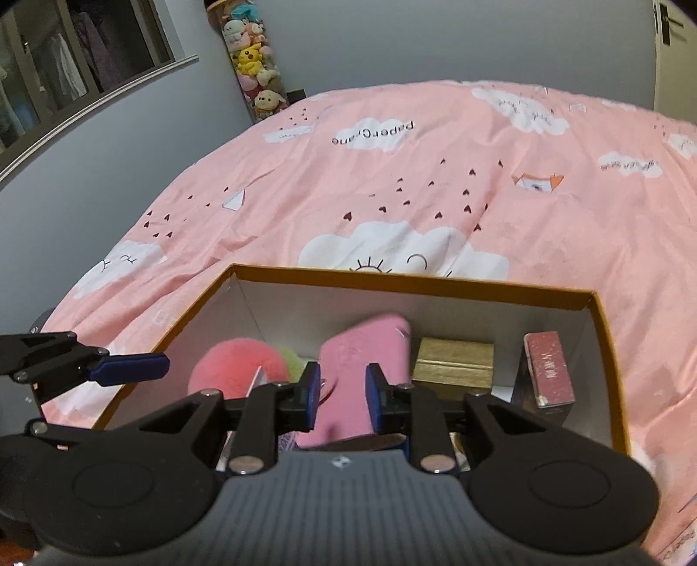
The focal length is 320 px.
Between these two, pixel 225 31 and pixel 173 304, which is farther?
pixel 225 31

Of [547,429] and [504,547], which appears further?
[547,429]

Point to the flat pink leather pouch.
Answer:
(362, 370)

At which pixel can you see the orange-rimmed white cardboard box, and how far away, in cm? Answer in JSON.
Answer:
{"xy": [418, 285], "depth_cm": 22.2}

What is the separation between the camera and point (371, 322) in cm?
25.2

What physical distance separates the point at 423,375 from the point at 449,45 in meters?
1.883

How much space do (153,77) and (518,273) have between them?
5.984ft

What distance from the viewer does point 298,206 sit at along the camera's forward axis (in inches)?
19.48

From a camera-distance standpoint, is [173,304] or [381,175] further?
[381,175]

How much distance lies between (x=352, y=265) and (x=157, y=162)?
59.31 inches

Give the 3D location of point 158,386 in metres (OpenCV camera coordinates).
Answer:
(-0.137, 0.070, 0.208)

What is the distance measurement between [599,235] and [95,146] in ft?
5.439

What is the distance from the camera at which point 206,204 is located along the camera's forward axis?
23.09 inches

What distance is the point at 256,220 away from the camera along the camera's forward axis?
0.468m

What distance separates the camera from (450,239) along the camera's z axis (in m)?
0.356

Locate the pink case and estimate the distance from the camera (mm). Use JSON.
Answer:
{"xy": [364, 348], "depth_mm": 236}

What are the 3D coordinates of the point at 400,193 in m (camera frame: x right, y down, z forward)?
(0.082, -0.142, 0.446)

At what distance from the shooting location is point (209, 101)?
1.581 m

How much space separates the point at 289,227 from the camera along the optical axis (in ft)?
1.354

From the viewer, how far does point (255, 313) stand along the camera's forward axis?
0.307 meters
